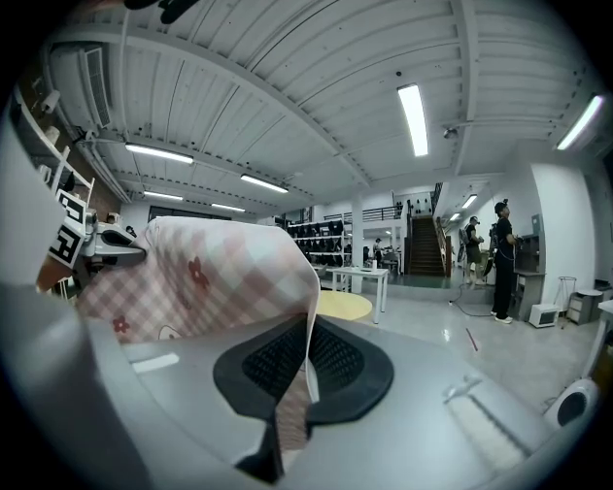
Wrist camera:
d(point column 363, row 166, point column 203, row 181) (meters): 4.17
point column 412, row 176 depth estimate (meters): 2.64
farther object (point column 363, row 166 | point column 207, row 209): point column 207, row 209
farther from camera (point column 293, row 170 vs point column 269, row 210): point column 269, row 210
